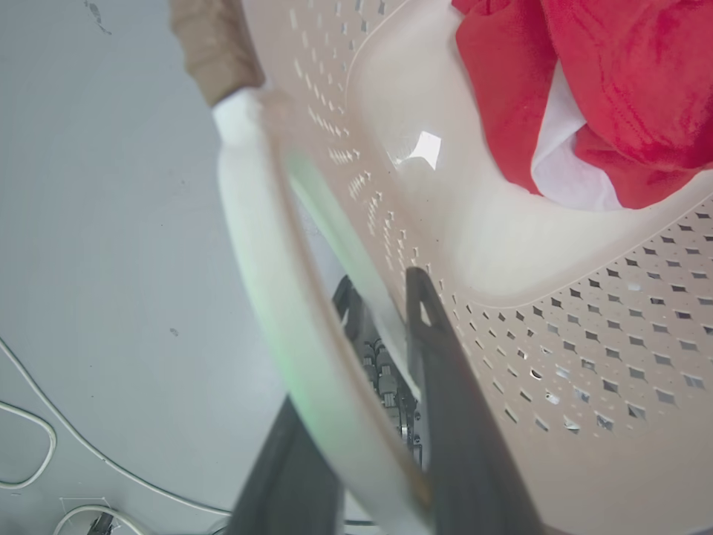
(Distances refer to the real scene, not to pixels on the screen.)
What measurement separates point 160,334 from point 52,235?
0.647 ft

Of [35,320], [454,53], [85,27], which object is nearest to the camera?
[454,53]

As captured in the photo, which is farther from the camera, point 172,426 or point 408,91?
point 172,426

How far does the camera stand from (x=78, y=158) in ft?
1.62

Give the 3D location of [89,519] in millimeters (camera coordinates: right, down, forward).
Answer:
(-420, 397, 603)

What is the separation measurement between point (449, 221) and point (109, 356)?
577 mm

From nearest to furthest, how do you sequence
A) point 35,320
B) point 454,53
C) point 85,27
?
1. point 454,53
2. point 85,27
3. point 35,320

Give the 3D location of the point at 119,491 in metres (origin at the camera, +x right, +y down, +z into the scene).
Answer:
(-0.403, 0.384, 0.657)

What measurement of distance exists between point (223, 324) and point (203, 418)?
16.5cm

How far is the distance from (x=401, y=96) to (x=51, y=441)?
765 millimetres

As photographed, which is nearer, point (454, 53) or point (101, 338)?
point (454, 53)

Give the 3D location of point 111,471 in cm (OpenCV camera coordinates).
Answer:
(-40.8, 34.2, 64.5)

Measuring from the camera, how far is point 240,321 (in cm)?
55.0

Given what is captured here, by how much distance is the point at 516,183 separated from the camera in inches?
9.29

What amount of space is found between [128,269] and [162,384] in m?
0.19

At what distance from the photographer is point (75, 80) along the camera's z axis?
46.0cm

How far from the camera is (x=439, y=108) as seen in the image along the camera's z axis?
0.23 m

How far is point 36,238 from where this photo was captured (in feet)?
1.75

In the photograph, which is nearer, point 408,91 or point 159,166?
point 408,91

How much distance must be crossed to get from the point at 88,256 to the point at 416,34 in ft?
1.76

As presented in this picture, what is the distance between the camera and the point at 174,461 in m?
0.64

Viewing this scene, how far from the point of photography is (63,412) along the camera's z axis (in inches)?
24.47

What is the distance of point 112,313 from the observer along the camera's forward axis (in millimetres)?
567
